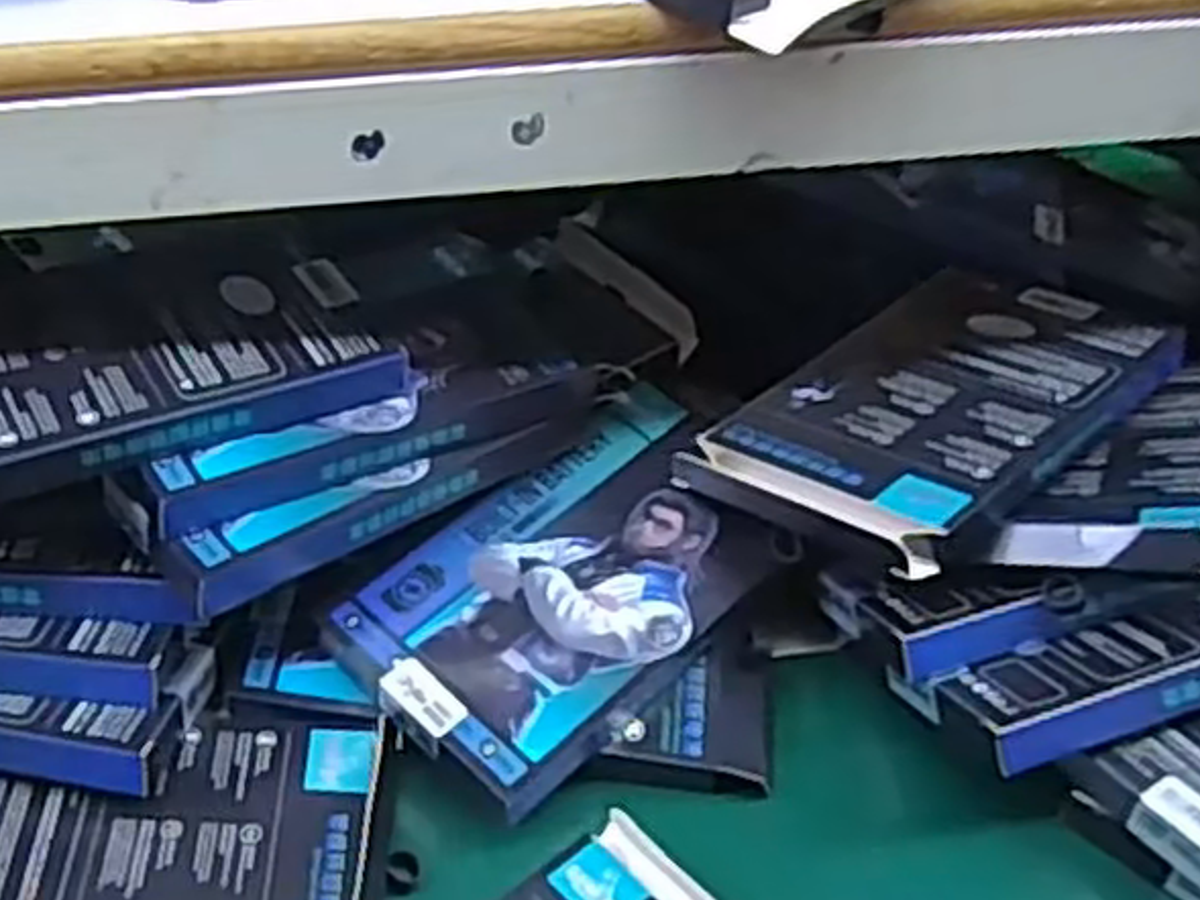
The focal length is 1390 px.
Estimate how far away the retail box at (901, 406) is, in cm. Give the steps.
Opposite edges: (678, 477), (1183, 335)
Real size ≈ 19.0 cm
Apparent size = √((1183 - 678)² + (477 - 335)²) = 525 px
Distance = focal length × real size / apparent size = 1390 × 19.0 / 525 = 50.3 cm
